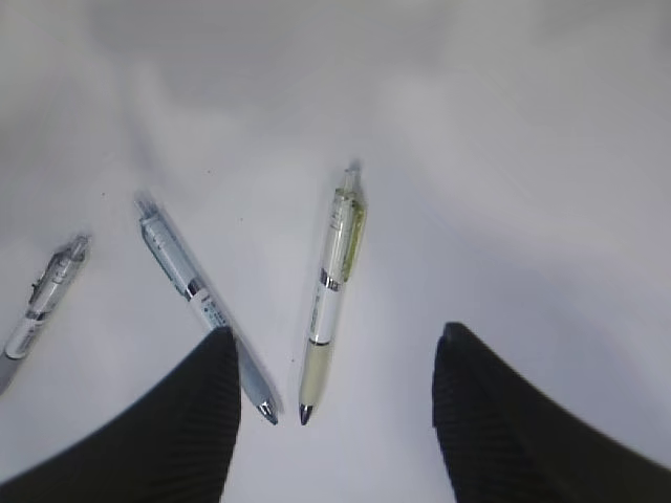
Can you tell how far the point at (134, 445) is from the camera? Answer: Around 7.2 cm.
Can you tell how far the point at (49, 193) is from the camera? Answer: Around 29.2 cm.
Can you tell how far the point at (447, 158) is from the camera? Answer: Around 24.7 cm.
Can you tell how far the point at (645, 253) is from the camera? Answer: Around 24.2 cm.
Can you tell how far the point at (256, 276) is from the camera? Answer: Around 28.2 cm.
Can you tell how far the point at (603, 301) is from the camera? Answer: Around 25.1 cm.
